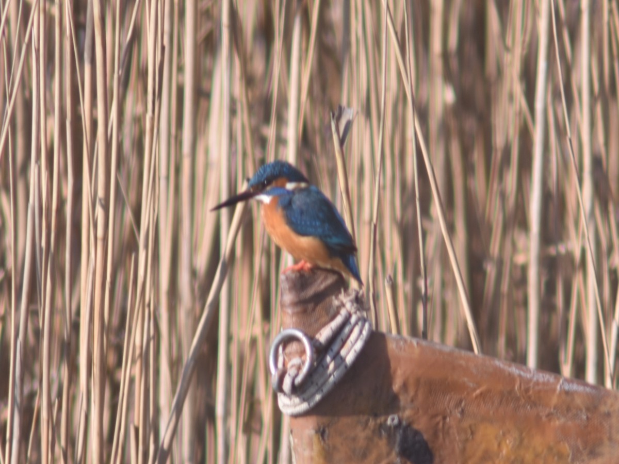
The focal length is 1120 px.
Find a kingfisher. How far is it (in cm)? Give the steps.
Location: (300, 219)
Opposite edges: (254, 174), (362, 282)
Span in pixels = √((362 - 254)² + (282 - 174)²) = 153 px
True span ≈ 13.9 cm
Depth = focal length × true span / span in pixels = 1120 × 13.9 / 153 = 101.8 cm
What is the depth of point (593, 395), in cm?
77.2
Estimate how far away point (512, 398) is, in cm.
76.9
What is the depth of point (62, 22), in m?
0.929
